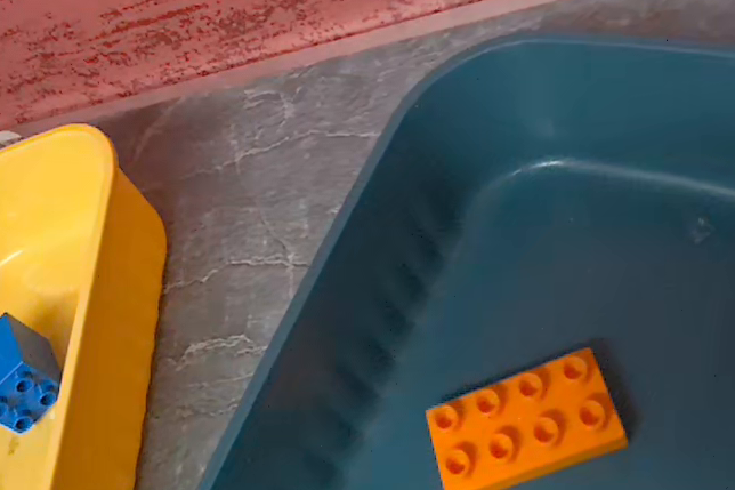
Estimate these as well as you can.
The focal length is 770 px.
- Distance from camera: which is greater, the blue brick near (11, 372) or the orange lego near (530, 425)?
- The blue brick.
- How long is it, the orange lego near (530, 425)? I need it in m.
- 0.062 m.
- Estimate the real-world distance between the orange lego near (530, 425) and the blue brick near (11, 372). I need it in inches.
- 9.5 in.
